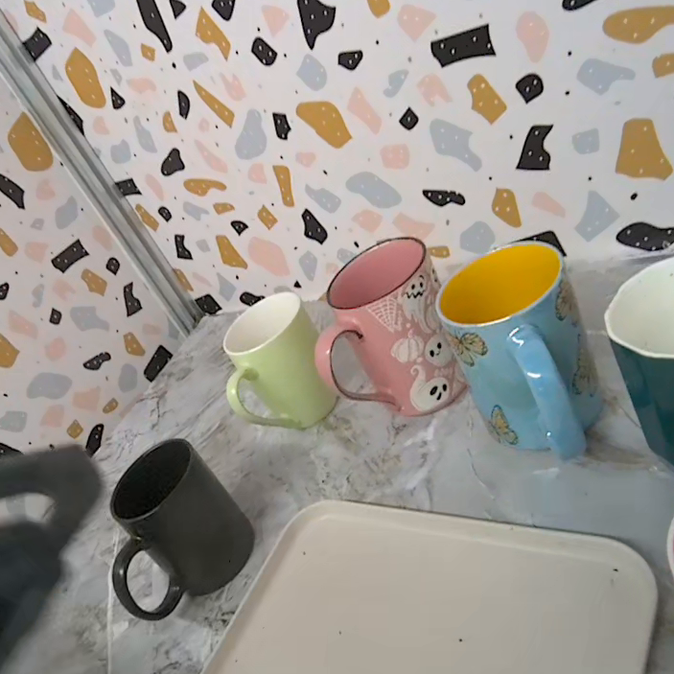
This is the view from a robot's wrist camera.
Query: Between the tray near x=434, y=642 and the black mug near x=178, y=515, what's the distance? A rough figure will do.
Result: 21 centimeters
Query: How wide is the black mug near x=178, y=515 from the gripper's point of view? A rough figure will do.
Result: 11 centimeters
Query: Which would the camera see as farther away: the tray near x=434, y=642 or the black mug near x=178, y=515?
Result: the black mug
